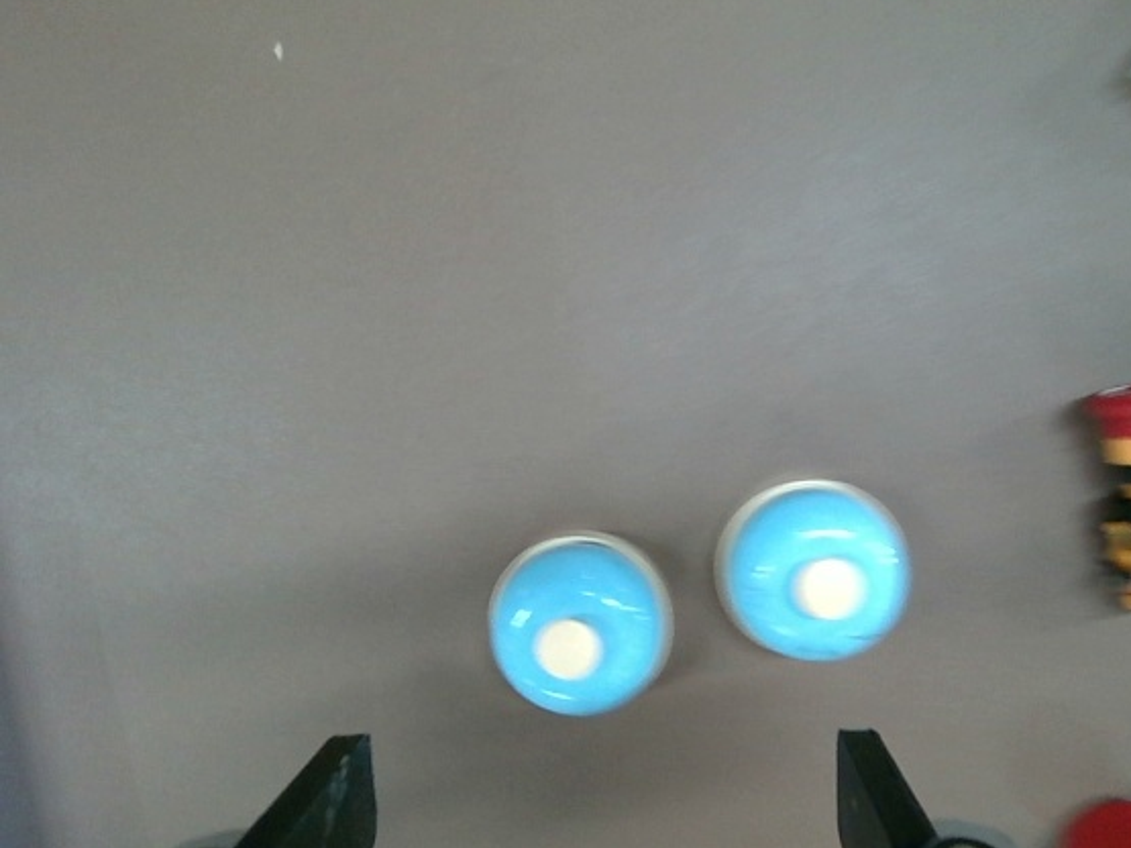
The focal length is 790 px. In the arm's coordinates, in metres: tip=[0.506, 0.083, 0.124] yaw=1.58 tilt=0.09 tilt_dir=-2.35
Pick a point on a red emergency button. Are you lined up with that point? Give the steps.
Red emergency button: pixel (1115, 832)
Spot straight below the gripper: (639, 630)
Error right in the image ≈ 0.164 m
Error up in the image ≈ -0.079 m
Image right, in the arm's axes = (cos(yaw), sin(yaw)) = (cos(1.58), sin(1.58)) = (-0.009, 1.000)
Image up, in the arm's axes = (-sin(yaw), cos(yaw)) = (-1.000, -0.009)
Move = error right · image right + error up · image up = 0.164 · (-0.009, 1.000) + (-0.079) · (-1.000, -0.009) = (0.078, 0.165) m
New position = tip + move = (0.506, 0.083) + (0.078, 0.165) = (0.584, 0.248) m
Length of the move = √(0.078² + 0.165²) = 0.183 m
Lined up (within 0.02 m)? 0.183 ≥ 0.02, so no
